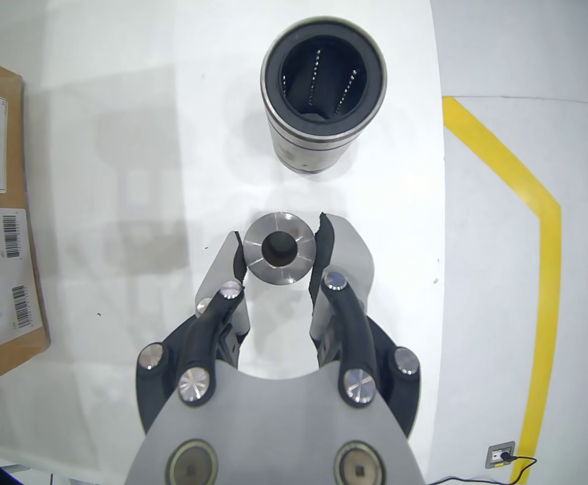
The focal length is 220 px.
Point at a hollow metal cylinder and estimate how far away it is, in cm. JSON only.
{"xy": [323, 71], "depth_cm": 10.2}
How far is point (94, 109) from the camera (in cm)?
15.7
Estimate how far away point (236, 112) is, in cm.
15.3
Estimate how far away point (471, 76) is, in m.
0.692
